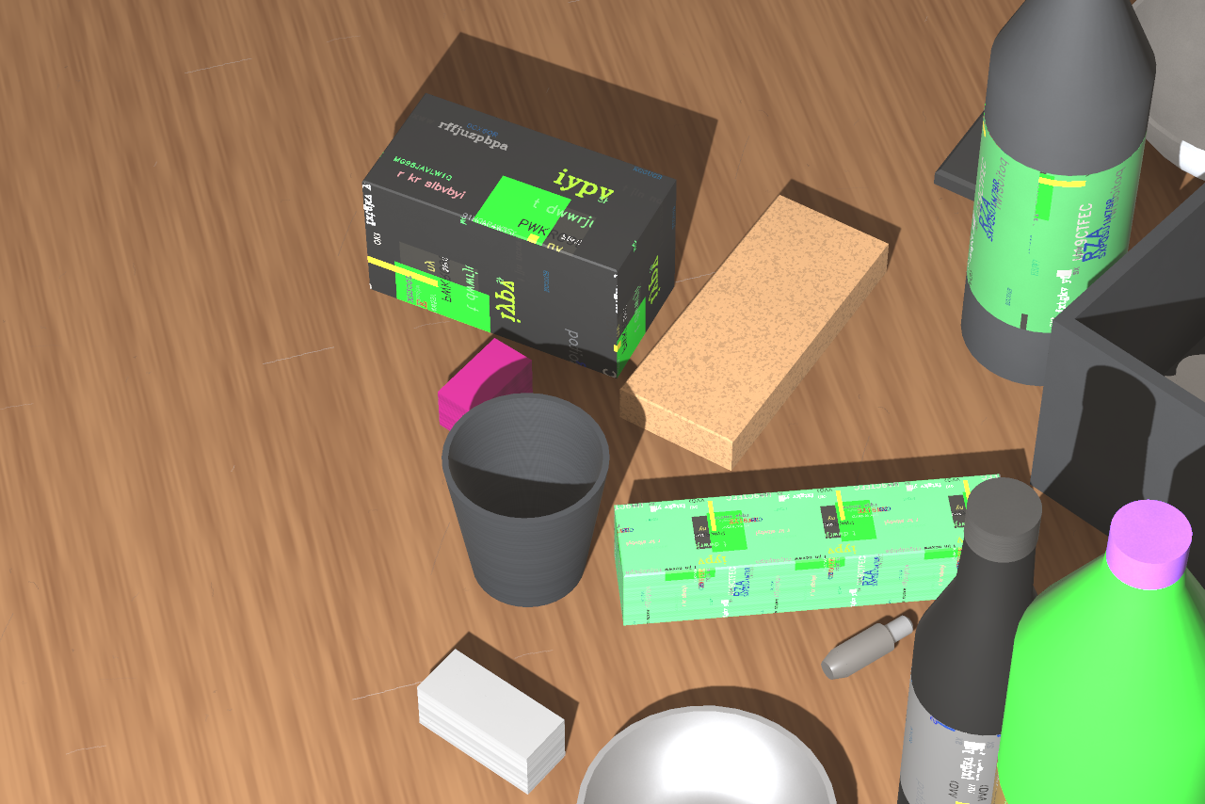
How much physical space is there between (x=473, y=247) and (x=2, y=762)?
339mm

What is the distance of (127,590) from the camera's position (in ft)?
5.667

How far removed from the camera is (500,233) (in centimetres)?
176.8

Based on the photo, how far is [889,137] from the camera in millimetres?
1915

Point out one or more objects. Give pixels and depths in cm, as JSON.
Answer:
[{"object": "plug", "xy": [865, 648], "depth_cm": 168.8}, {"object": "box", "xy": [521, 233], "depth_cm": 176.4}]

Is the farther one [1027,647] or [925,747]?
[925,747]

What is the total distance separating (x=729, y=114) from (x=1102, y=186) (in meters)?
0.283

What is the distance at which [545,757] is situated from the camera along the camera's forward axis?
1649 mm

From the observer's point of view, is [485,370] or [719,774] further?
[485,370]

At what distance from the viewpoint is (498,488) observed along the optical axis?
68.21 inches

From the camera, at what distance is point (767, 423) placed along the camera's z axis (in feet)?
5.872

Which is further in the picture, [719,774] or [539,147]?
[539,147]

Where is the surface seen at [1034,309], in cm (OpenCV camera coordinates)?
(20.7, -4.4, 176.4)

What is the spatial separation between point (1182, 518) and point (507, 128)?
1.804 ft

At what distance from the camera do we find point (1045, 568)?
1735mm

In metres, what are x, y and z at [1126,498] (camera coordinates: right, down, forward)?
(0.245, 0.045, 1.718)

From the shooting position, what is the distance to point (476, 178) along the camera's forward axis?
178.8cm

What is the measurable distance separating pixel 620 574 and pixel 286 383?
21.4 centimetres
